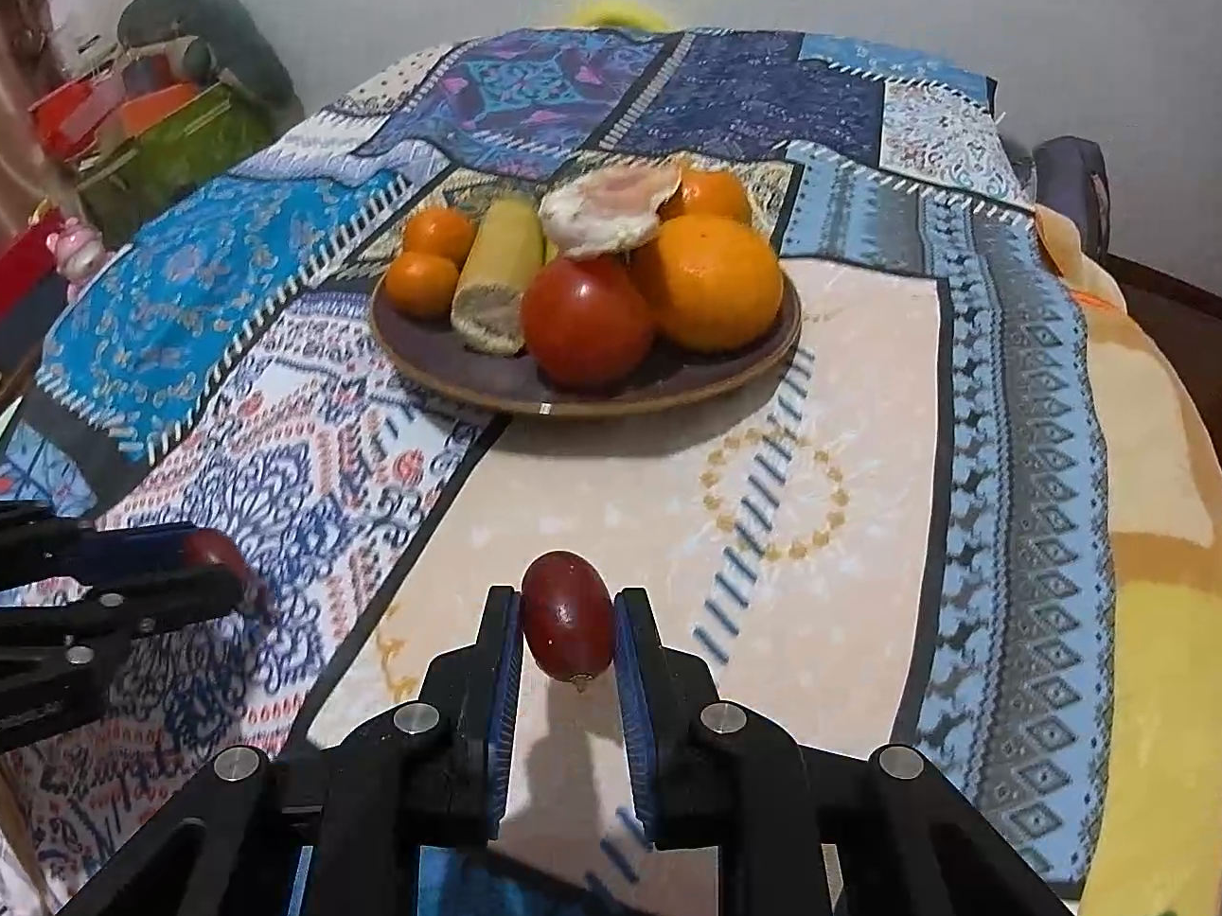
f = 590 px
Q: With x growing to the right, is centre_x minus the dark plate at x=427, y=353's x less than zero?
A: no
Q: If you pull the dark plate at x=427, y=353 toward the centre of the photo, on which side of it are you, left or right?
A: right
